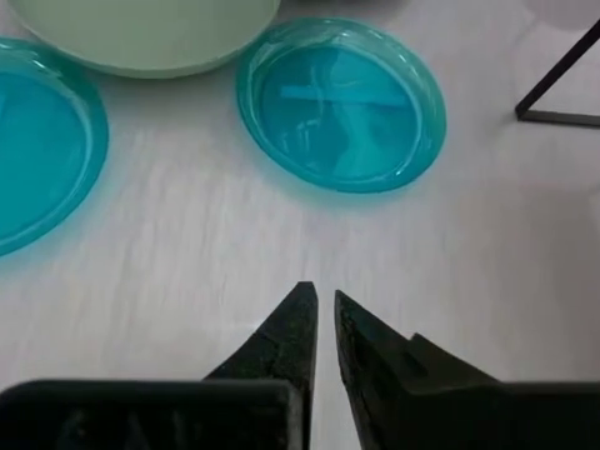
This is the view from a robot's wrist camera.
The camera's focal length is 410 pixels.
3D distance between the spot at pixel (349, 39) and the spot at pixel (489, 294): 21.4 cm
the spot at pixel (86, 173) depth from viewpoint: 23.9 cm
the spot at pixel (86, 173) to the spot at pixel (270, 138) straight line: 11.9 cm
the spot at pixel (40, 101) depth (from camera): 25.7 cm
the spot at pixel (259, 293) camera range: 23.9 cm
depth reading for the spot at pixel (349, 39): 31.8 cm
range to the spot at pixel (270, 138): 27.8 cm
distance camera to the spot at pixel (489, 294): 26.9 cm
